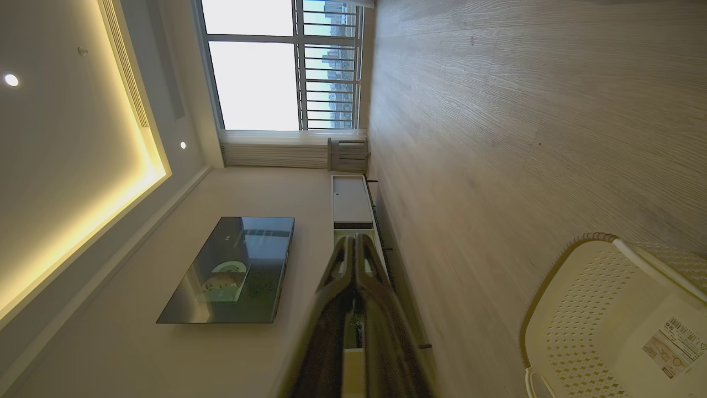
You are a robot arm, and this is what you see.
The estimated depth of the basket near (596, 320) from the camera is 0.43m.
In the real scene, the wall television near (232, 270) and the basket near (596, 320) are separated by 2.17m, point to point.
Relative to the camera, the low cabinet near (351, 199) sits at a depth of 2.47m.
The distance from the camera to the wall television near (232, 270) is 2.11m.
